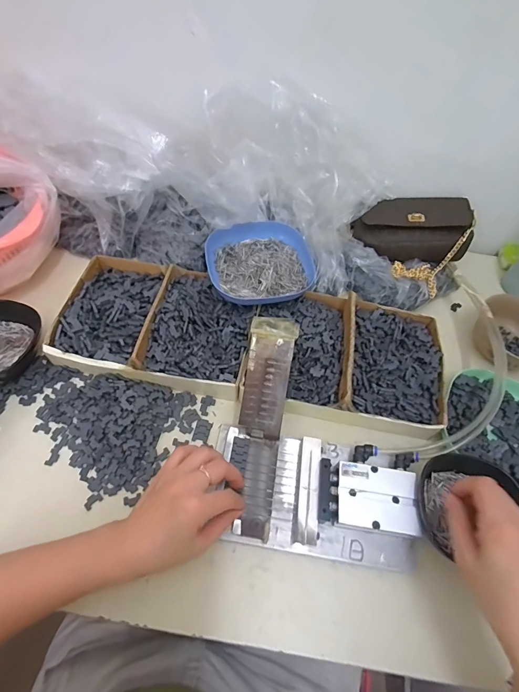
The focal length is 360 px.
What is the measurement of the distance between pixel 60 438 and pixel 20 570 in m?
0.151

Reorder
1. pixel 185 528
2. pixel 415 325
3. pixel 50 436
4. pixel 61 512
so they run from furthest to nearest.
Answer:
1. pixel 415 325
2. pixel 50 436
3. pixel 61 512
4. pixel 185 528

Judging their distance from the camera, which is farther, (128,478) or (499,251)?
(499,251)

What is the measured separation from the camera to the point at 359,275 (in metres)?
0.557

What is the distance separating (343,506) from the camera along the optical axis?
1.185 ft

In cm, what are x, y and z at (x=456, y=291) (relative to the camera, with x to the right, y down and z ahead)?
(31.8, -8.8, 57.9)

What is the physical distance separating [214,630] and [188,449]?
0.165 meters

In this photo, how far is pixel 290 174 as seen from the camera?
512 mm

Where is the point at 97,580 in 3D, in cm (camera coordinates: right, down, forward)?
(-13.1, 19.0, 29.0)

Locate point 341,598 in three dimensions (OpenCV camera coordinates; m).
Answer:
(0.080, 0.245, 0.348)

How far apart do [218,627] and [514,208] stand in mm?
717

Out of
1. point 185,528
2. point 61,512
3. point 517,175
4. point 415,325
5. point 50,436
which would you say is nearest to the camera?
point 185,528

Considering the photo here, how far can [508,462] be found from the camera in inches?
16.47

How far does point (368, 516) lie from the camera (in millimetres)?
360

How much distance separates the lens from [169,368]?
1.392 feet

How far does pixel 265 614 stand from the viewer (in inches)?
13.40

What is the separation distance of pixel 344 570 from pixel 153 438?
0.246 metres

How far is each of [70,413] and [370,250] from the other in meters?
0.457

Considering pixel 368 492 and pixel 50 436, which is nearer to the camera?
pixel 368 492

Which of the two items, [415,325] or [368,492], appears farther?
[415,325]

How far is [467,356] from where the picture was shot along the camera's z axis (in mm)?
506

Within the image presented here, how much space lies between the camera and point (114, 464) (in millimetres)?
394

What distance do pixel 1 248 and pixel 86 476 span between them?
11.16 inches
